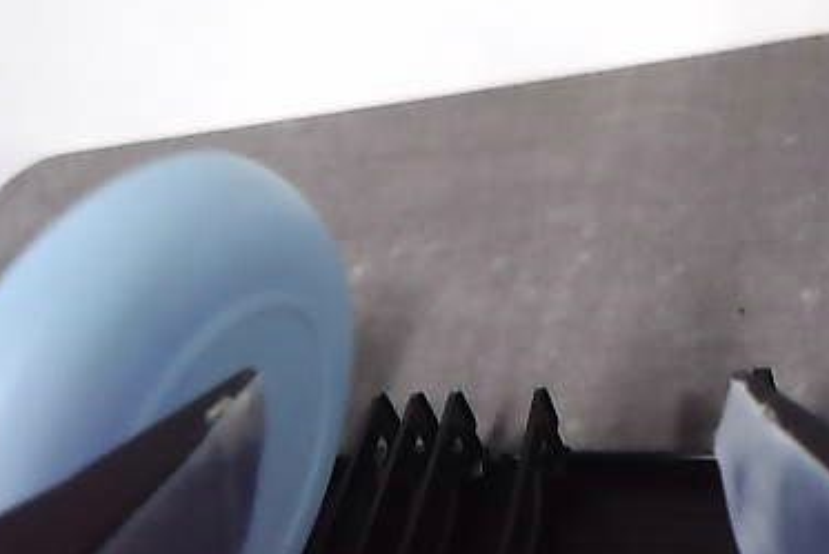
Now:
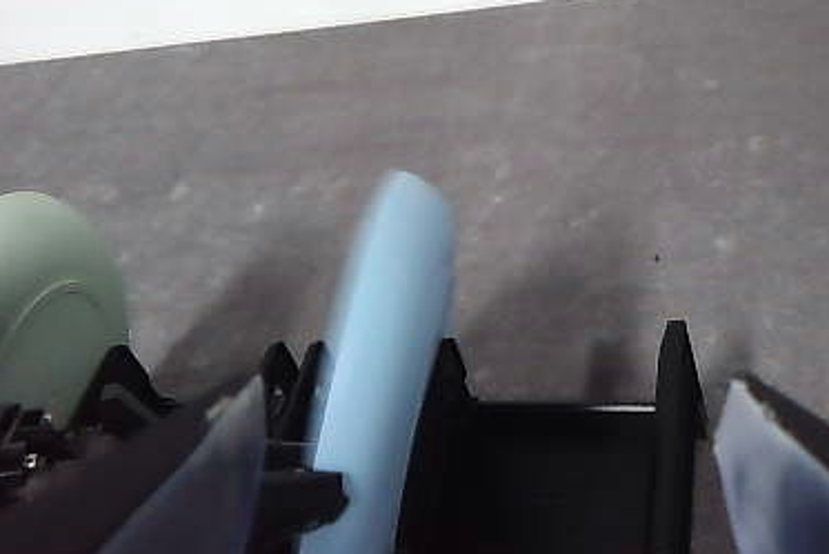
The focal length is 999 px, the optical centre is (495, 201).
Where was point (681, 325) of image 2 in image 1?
[766, 374]
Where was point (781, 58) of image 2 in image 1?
out of view
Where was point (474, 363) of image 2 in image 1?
[565, 415]
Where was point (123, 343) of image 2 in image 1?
hidden
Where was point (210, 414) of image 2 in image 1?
on the gripper
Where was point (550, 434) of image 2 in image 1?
[642, 483]
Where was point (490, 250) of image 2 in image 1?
[579, 306]
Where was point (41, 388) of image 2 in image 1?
hidden
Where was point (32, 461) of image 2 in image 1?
hidden
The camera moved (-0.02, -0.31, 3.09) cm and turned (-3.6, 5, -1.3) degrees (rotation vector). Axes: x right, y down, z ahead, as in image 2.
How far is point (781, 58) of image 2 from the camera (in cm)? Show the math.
Same point in image 1: out of view, so can't triangulate
Depth by eye ≈ 68.7 cm
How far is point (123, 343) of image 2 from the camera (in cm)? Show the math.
Same point in image 1: hidden, so can't triangulate
Depth by eye ≈ 55.4 cm
